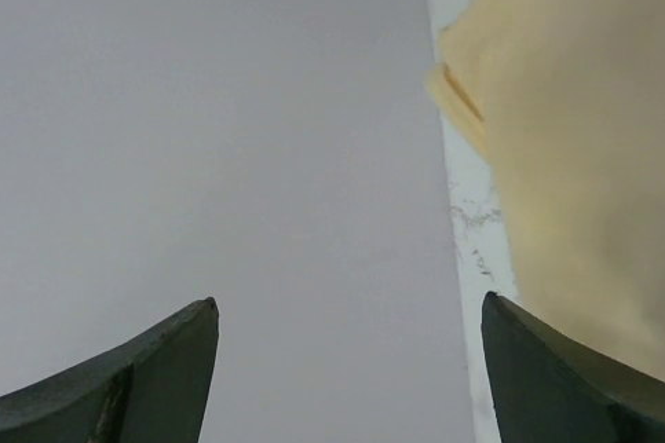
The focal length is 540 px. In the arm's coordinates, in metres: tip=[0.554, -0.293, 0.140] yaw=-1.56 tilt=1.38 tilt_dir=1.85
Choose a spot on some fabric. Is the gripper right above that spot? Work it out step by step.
Fabric: pixel (647, 213)
Where the gripper would land: (584, 258)
Error right in the picture ≈ 0.000 m
Error up in the picture ≈ 0.029 m
Picture right, in the arm's axes = (cos(yaw), sin(yaw)) = (cos(-1.56), sin(-1.56)) = (0.011, -1.000)
Picture up, in the arm's axes = (-sin(yaw), cos(yaw)) = (1.000, 0.011)
Move = error right × picture right + error up × picture up = 0.000 × (0.011, -1.000) + 0.029 × (1.000, 0.011) = (0.029, 0.000) m
Goal = tip + move = (0.554, -0.293) + (0.029, 0.000) = (0.583, -0.293) m
Distance to move = √(0.029² + 0.000²) = 0.029 m
Lined up (within 0.02 m)? 0.029 ≥ 0.02, so no
